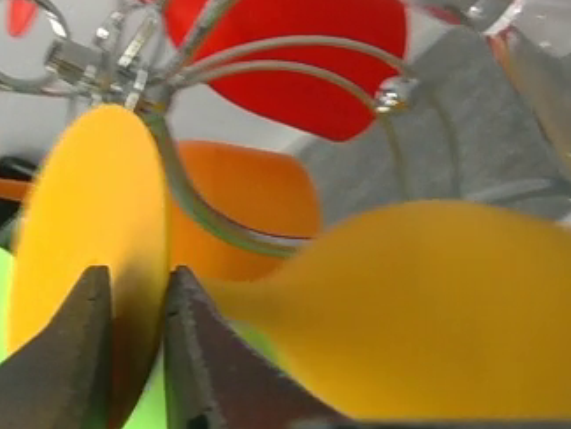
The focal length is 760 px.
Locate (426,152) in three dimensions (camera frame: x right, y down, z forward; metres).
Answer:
(0.102, -0.047, 0.596)

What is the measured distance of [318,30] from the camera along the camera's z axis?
344 mm

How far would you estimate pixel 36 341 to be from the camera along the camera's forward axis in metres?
0.099

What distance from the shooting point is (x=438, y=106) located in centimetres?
59.1

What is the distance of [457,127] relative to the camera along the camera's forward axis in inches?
22.73

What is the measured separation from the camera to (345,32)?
35.0 cm

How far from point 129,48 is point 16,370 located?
0.171 metres

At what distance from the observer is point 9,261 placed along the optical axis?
0.735 feet

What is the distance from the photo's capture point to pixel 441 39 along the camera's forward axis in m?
0.623

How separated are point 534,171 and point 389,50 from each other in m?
0.195

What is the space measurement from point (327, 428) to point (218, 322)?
0.249ft

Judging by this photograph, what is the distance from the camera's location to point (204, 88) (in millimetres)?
691

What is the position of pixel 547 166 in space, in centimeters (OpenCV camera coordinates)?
(15.9, -3.1, 50.7)

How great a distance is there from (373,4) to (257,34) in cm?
6.1

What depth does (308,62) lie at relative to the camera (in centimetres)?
34.5

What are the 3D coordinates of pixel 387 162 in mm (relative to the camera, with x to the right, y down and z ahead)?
(77, -42, 625)
